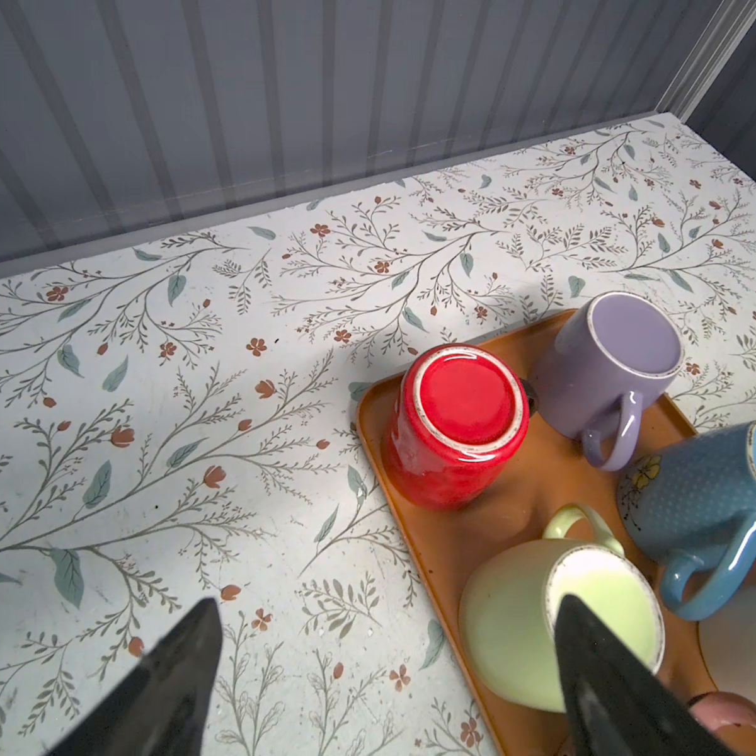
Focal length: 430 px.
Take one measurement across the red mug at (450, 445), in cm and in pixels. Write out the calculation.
Actual size: about 10.9 cm
Opposite edges: (430, 508), (483, 350)
Apparent size = sqrt((483 - 430)^2 + (508 - 350)^2) = 167 px
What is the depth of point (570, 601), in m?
0.09
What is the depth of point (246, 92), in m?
0.38
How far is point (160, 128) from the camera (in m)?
0.37
